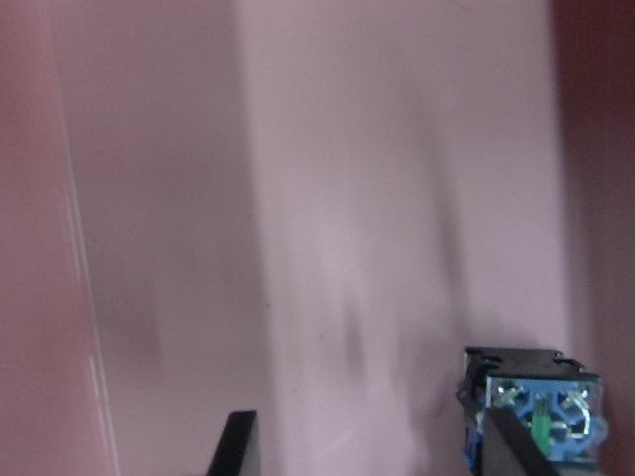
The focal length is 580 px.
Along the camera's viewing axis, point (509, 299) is 19 centimeters out.
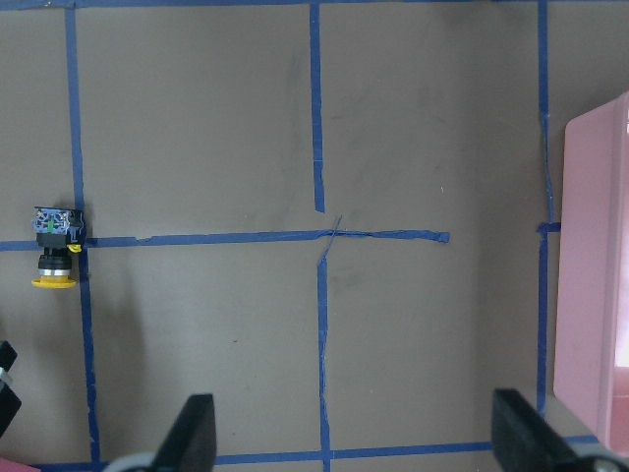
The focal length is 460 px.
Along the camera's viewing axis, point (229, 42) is 45 centimeters out.
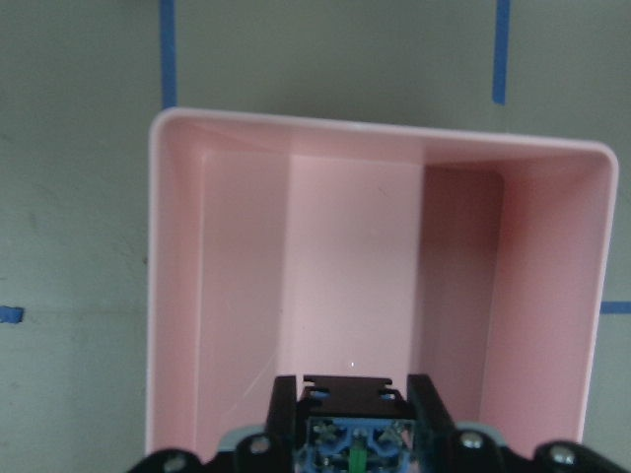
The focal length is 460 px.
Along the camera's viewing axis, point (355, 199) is 33 centimeters out.
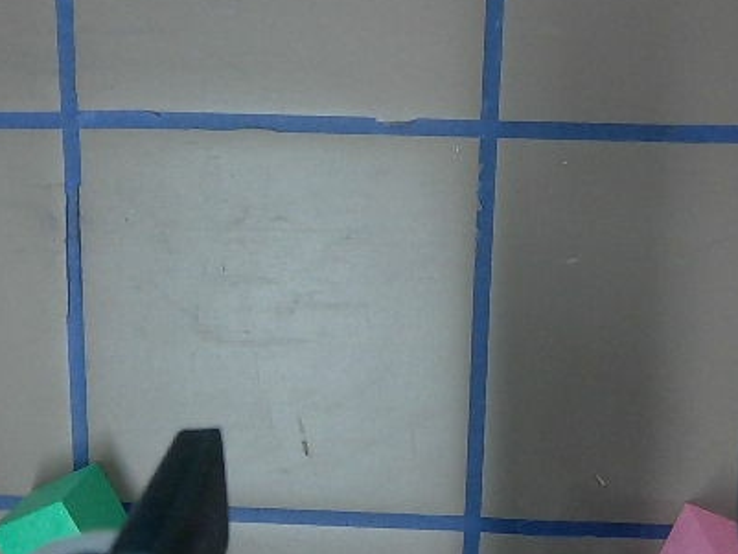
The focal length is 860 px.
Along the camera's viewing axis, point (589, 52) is 46 centimeters out.
